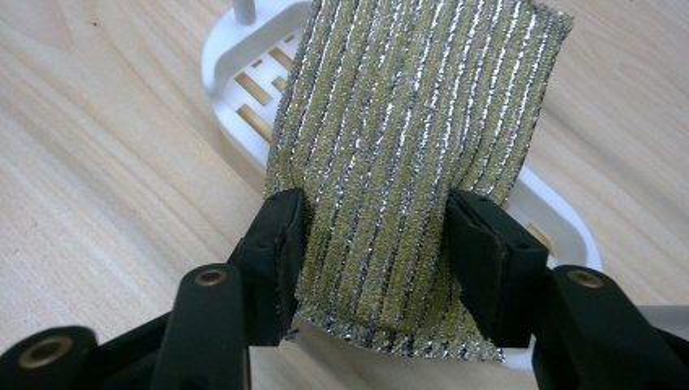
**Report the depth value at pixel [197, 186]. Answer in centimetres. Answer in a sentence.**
In this image, the depth of pixel [197, 186] is roughly 13.6 centimetres.

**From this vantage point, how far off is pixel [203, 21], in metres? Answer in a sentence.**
From the viewpoint of this photo, pixel [203, 21] is 0.158 metres away.

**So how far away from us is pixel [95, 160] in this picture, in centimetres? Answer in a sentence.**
Along the camera's viewing axis, pixel [95, 160] is 13.4 centimetres out.

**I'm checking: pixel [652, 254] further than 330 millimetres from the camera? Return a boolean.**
false

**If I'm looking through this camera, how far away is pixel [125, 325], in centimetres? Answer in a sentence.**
From the lens, pixel [125, 325] is about 12.0 centimetres away.

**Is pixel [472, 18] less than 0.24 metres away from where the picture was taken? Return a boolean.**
true

